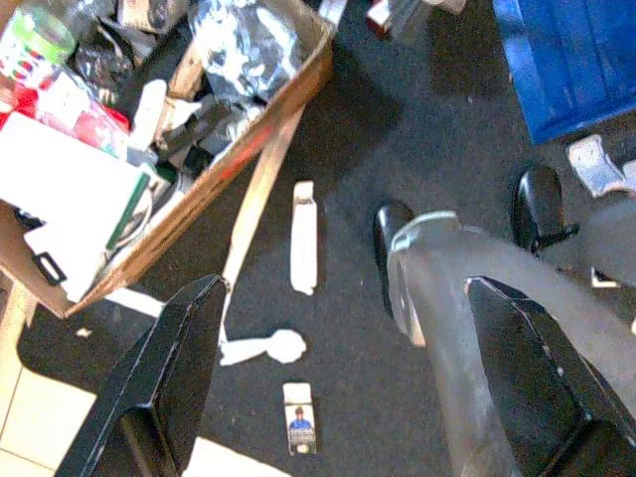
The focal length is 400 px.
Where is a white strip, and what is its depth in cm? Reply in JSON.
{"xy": [303, 236], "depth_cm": 61.6}
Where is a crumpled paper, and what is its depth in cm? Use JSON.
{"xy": [268, 348], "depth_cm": 65.2}
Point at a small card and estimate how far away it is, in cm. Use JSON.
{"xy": [301, 431], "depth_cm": 67.5}
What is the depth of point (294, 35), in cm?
48.6
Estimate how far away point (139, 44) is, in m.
0.520
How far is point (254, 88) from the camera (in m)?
0.510
